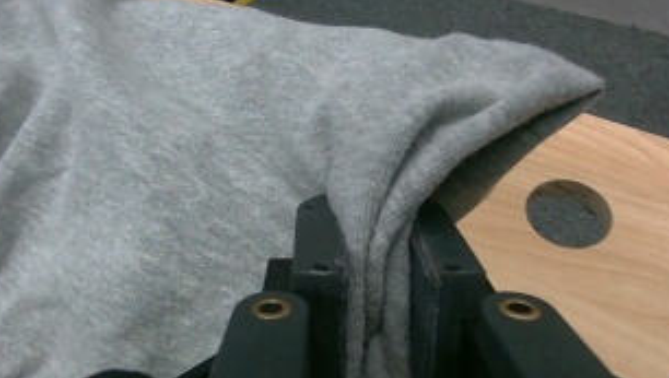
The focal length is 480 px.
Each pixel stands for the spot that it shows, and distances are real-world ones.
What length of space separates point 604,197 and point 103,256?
289mm

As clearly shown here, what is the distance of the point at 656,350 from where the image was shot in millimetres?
244

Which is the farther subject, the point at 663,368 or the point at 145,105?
the point at 663,368

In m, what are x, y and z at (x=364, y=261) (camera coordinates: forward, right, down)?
(0.087, 0.005, 0.013)

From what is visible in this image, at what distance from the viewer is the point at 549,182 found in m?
0.309

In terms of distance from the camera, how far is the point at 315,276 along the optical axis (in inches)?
2.92

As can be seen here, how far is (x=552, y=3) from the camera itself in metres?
1.310

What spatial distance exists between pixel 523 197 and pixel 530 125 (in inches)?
8.30

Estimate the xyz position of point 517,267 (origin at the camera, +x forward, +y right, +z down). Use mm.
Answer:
(278, 106, 46)

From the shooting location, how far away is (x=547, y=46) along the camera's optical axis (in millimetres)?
1217

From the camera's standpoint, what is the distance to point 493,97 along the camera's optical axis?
0.103 m

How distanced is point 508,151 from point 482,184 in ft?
0.034

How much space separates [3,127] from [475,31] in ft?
4.265

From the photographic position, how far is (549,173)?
311 millimetres

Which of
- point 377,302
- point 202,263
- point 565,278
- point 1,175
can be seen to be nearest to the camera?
point 377,302

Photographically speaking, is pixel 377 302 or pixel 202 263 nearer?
pixel 377 302

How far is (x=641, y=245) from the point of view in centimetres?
27.7

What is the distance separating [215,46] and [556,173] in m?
0.244

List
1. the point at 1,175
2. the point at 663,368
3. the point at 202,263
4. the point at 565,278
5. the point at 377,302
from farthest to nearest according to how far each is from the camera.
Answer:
1. the point at 565,278
2. the point at 663,368
3. the point at 1,175
4. the point at 202,263
5. the point at 377,302

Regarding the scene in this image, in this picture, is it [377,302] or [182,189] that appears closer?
[377,302]

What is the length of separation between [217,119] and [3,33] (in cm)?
9.1

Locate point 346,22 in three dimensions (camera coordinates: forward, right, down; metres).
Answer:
(1.376, 0.033, -0.476)

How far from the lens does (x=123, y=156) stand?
12.8 cm
